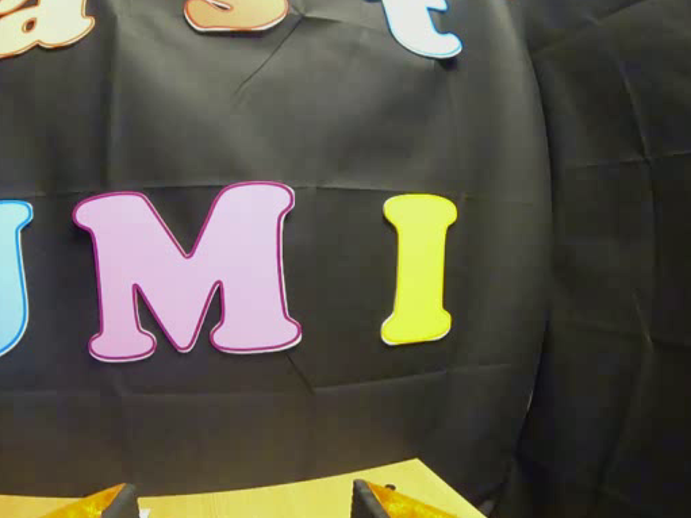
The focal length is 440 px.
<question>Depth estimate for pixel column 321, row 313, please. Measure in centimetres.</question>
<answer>73.1 cm</answer>
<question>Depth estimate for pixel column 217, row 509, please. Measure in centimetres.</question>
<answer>61.0 cm</answer>
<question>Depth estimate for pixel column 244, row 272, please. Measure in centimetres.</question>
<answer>67.5 cm</answer>
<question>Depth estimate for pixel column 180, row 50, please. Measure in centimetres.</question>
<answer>63.1 cm</answer>
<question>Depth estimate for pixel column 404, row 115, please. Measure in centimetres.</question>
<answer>78.5 cm</answer>
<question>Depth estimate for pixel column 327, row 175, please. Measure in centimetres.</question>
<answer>72.7 cm</answer>
